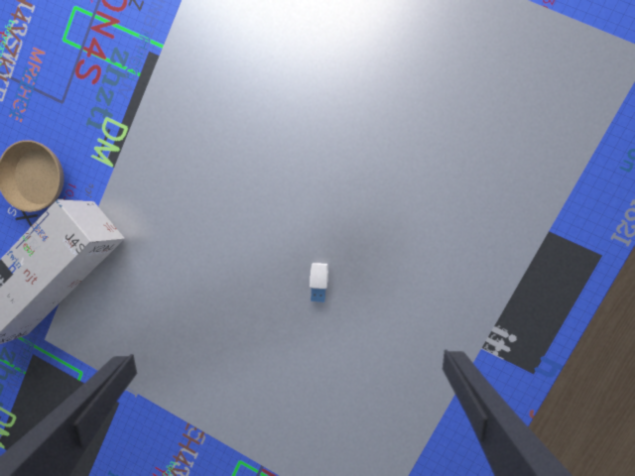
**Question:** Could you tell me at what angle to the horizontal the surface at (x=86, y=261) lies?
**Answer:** about 90 degrees

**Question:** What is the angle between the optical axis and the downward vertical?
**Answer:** about 8 degrees

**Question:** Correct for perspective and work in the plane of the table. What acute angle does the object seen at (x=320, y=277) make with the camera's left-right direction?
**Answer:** about 87 degrees

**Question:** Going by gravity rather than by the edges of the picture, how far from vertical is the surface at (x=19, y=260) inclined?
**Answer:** about 90 degrees

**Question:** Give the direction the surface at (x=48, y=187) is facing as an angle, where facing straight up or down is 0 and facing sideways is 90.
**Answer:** about 0 degrees

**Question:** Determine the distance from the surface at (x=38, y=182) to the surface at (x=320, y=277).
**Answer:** about 11 in

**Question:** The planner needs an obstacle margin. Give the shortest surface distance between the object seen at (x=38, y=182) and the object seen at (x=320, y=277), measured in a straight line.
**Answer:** about 9 in

